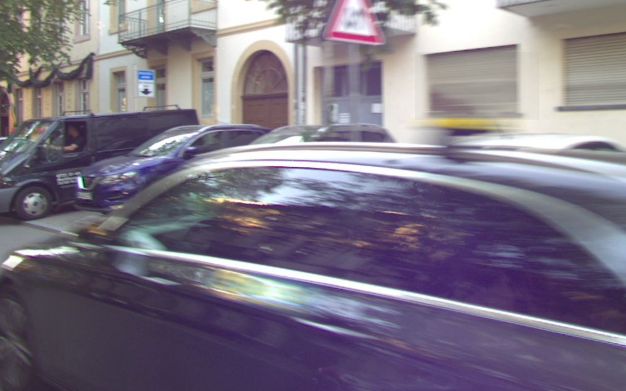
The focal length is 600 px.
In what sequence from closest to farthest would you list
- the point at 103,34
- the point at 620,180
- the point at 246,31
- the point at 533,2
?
the point at 620,180
the point at 533,2
the point at 246,31
the point at 103,34

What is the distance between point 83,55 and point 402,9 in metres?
20.4

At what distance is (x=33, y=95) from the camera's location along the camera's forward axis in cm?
2929

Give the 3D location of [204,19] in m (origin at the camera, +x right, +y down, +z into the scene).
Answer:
(-3.40, -5.38, 18.82)

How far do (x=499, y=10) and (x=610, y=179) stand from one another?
9704 mm

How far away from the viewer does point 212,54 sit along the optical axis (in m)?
18.6

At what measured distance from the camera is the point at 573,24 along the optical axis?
34.5ft

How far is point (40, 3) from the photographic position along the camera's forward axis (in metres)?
18.3

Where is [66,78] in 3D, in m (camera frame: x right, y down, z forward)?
(-10.31, -4.78, 25.72)

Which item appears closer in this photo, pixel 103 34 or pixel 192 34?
pixel 192 34

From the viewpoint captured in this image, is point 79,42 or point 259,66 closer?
point 259,66

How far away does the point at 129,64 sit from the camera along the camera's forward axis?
22.3 m

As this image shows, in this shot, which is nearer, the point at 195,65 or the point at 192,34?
the point at 192,34

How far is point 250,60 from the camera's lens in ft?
57.3

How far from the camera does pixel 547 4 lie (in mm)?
9862

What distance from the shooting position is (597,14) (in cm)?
1019

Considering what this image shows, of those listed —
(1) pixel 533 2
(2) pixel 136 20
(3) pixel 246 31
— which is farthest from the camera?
(2) pixel 136 20

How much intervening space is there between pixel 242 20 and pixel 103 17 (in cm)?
904

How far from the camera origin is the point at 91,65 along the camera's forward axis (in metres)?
24.6

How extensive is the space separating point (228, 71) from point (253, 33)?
1.51 m

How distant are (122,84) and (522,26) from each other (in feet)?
53.2

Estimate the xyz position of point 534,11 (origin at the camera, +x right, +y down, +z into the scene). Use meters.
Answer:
(4.03, -3.24, 10.48)

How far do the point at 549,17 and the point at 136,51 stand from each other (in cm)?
1507
